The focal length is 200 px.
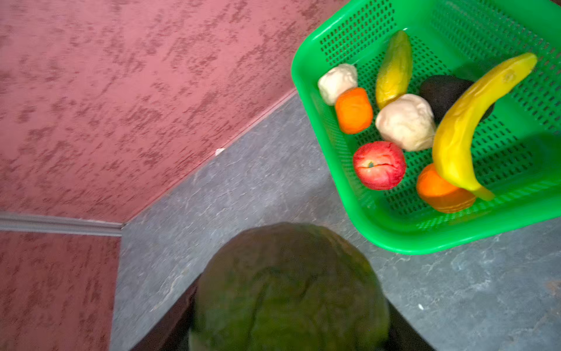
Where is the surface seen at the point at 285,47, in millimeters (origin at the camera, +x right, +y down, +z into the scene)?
(16, -241, 412)

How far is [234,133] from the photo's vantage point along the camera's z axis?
564 millimetres

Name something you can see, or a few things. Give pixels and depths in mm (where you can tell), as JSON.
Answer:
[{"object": "basket", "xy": [394, 240], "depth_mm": 215}, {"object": "green fruit", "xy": [288, 285]}]

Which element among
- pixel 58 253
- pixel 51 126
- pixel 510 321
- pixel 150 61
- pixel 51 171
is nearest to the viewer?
pixel 510 321

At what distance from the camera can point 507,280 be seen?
226mm

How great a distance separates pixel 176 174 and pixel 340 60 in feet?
1.864

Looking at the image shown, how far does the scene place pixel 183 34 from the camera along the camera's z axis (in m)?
0.341

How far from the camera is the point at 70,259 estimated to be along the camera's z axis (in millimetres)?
652

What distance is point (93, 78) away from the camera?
35.3cm

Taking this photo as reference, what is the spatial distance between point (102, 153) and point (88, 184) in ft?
0.492

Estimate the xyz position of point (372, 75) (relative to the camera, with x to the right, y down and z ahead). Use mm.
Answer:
(184, -171, 380)

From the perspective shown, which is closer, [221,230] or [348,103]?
[348,103]

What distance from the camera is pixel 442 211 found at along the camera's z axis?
25.4cm

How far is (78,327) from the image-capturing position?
0.599 m

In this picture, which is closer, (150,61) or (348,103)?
(348,103)

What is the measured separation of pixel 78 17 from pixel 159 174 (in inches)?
16.18

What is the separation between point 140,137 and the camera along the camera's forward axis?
48.5 cm

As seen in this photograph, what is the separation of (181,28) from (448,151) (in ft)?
1.396
